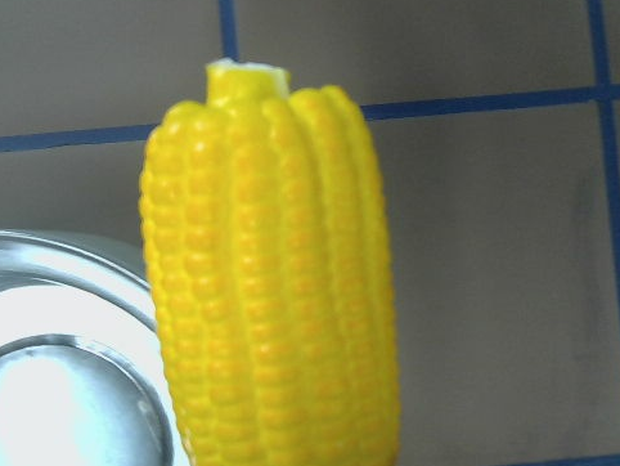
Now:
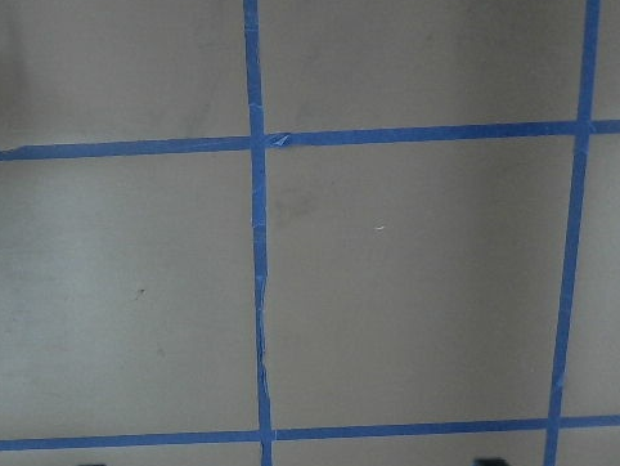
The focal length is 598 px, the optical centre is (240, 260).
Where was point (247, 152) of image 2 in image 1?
out of view
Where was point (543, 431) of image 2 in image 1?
out of view
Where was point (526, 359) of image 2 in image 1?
out of view
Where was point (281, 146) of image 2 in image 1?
out of view
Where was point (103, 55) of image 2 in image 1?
[471, 373]
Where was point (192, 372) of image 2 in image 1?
out of view
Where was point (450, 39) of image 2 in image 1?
out of view
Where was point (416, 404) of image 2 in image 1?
out of view
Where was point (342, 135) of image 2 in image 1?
out of view
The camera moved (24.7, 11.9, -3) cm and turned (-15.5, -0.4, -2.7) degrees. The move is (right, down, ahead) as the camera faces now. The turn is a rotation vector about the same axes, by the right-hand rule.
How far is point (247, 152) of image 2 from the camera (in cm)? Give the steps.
In image 1: out of view, so can't triangulate
Depth ≈ 43.8 cm
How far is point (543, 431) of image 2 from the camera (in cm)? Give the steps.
In image 1: out of view, so can't triangulate
Depth ≈ 49.8 cm
